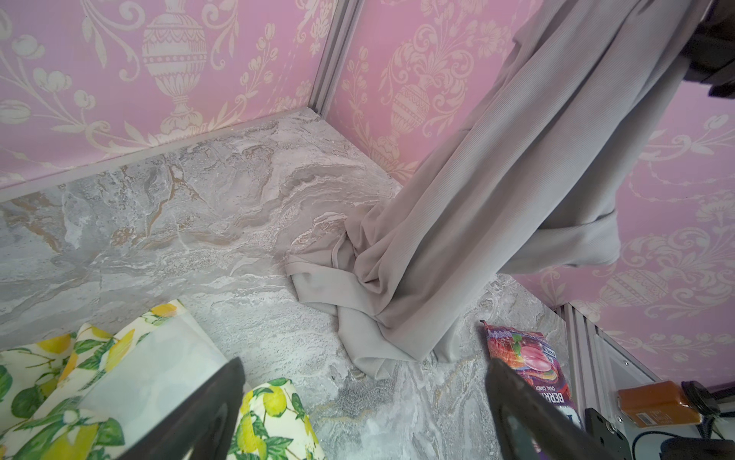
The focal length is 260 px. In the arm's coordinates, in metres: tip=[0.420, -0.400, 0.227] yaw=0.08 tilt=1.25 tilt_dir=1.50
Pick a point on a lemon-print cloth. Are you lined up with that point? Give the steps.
Lemon-print cloth: pixel (274, 433)
Going straight down, the gripper lands at: (282, 431)
Gap right in the image: about -0.006 m
Gap up in the image: about -0.001 m
Image right, in the arm's axes = (cos(yaw), sin(yaw)) = (cos(0.08), sin(0.08)) = (0.997, 0.080)
Image up, in the arm's axes = (-sin(yaw), cos(yaw)) = (-0.080, 0.997)
Move = gap right * image right + gap up * image up = -0.006 * (0.997, 0.080) + (-0.001) * (-0.080, 0.997) = (-0.006, -0.001) m
New position = tip + move = (0.420, -0.400) + (-0.006, -0.001) = (0.414, -0.401) m
Distance to move = sqrt((-0.006)^2 + (-0.001)^2) = 0.006 m
Lined up (within 0.02 m)? 0.006 < 0.02, so yes
